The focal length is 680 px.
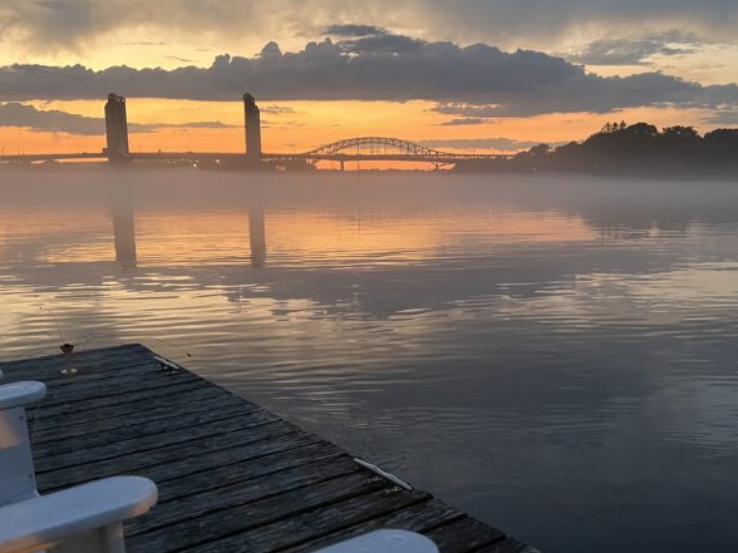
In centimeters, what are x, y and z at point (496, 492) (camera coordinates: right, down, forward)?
(127, 215, 683)

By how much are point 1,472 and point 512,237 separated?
3355 centimetres

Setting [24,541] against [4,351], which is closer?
[24,541]

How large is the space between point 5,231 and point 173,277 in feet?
91.9

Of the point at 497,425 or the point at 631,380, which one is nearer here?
the point at 497,425

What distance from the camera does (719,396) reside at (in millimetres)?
9395

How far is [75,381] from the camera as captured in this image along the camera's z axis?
7328 mm

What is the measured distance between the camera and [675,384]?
9870mm

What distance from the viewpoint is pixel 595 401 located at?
30.6 ft

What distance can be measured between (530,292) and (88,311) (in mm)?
11109

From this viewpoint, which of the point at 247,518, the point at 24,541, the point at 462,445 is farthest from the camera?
the point at 462,445

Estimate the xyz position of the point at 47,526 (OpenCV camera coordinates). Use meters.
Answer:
(-0.70, 0.54, 1.51)

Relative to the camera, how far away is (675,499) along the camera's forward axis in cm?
651

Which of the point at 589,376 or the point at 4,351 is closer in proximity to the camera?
the point at 589,376

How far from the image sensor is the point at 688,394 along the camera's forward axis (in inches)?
374

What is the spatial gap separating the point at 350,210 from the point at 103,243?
137 ft

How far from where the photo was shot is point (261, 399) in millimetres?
9583

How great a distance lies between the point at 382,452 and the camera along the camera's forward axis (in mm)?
7751

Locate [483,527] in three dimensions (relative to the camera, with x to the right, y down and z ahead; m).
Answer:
(0.67, 1.45, 3.97)

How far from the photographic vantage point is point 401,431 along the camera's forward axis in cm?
831

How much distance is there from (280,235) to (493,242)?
13064 millimetres

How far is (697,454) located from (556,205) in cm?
7413

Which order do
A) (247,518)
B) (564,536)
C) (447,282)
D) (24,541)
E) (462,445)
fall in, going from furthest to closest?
(447,282), (462,445), (564,536), (247,518), (24,541)
